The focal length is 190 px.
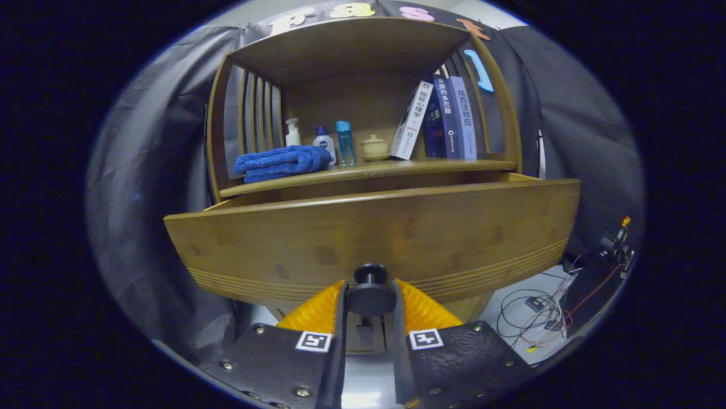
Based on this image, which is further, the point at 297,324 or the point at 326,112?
the point at 326,112

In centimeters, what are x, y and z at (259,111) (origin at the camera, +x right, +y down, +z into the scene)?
(-28.9, -29.8, 41.6)

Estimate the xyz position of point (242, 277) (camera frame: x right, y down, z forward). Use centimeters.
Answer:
(-12.9, 8.7, 15.8)

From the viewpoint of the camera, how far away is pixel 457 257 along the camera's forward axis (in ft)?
0.465

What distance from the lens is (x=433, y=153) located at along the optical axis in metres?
0.495

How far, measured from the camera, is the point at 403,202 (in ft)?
0.428

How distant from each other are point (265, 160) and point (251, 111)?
8.41 inches

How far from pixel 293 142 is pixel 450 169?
0.462 m

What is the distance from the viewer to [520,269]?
0.145 m

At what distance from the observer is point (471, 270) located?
5.71 inches

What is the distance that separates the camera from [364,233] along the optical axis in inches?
5.43

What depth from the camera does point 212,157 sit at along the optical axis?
25.4cm

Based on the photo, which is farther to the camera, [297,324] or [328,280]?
[328,280]

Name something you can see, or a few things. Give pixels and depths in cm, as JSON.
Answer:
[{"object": "drawer knob", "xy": [370, 292], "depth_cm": 11.4}]

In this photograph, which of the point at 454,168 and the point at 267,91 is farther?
the point at 267,91

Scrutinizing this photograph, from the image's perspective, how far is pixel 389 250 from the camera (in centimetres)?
14.1

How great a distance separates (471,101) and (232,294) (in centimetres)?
60.2

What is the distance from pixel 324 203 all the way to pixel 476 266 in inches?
5.77
